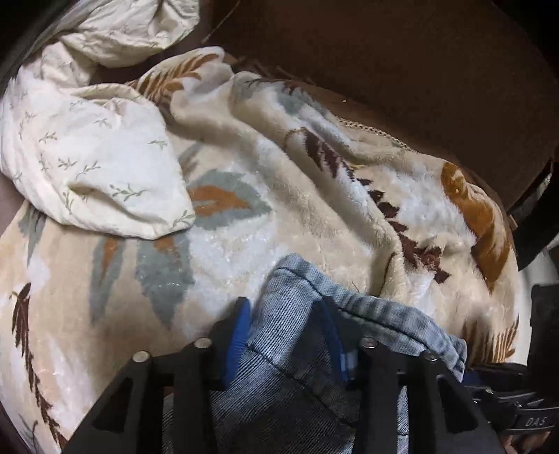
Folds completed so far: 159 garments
<question>nearer the camera? the spot at pixel [329, 418] or the spot at pixel [224, 163]</question>
<answer>the spot at pixel [329, 418]</answer>
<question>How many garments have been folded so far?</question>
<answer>159 garments</answer>
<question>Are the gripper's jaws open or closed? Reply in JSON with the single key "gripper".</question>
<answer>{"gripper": "open"}</answer>
<question>How much distance separates the camera from the spot at pixel [297, 349]? Measure in centimeters.</question>
<answer>10.7 centimetres</answer>
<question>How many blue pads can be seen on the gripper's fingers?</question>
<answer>There are two blue pads on the gripper's fingers.</answer>
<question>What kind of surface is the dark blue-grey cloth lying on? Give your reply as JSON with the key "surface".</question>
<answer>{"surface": "a cream patterned blanket"}</answer>
<question>Distance between the spot at pixel [224, 163] and the spot at pixel [297, 349] please
Measure in centimeters.</question>
<answer>15.5 centimetres</answer>
